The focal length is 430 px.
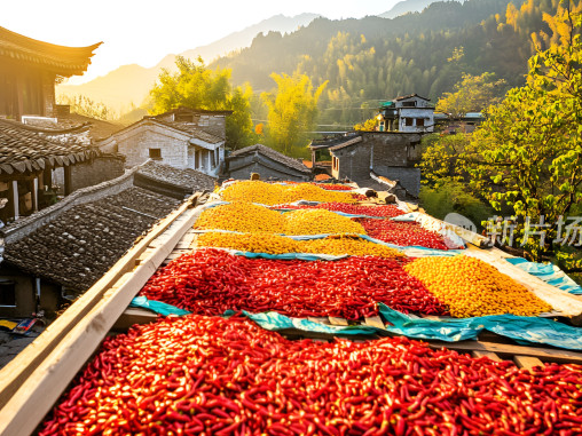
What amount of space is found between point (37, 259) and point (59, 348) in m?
7.70

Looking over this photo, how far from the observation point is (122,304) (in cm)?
364

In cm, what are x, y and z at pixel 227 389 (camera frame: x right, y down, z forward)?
(-41, 110, 266)

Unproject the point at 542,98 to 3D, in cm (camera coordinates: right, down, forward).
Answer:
(643, -308, 1211)

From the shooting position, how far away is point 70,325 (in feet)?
10.2

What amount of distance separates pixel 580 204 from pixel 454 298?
1196cm

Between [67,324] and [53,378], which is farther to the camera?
[67,324]

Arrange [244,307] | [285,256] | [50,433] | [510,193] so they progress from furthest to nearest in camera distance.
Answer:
[510,193]
[285,256]
[244,307]
[50,433]

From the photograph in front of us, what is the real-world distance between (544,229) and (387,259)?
8219 mm

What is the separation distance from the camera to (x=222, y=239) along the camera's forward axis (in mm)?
6033

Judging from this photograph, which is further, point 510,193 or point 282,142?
point 282,142

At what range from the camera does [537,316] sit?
4.28 meters

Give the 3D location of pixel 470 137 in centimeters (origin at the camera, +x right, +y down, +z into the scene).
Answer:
(1232, -558, 3193)

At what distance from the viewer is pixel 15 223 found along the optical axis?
9.37 metres

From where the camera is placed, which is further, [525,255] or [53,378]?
[525,255]

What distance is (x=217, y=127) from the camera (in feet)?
109

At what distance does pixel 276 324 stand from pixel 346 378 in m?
0.99

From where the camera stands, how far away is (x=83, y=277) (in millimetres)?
9165

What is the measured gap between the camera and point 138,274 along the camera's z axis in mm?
4195

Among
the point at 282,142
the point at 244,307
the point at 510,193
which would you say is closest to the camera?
the point at 244,307

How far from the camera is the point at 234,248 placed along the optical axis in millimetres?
5788

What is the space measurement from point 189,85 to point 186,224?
3763 centimetres

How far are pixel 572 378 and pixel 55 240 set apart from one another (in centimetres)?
1057
